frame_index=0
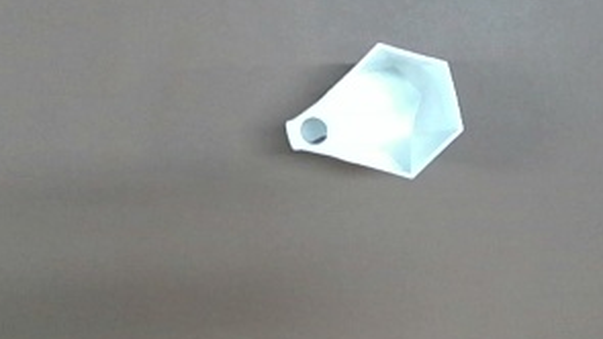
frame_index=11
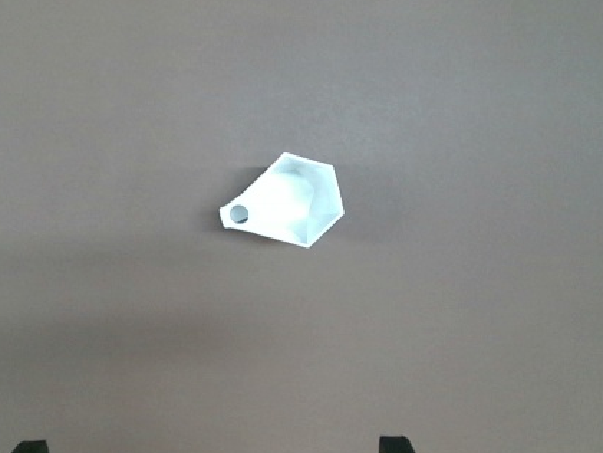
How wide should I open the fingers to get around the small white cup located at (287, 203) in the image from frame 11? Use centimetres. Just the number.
9.5
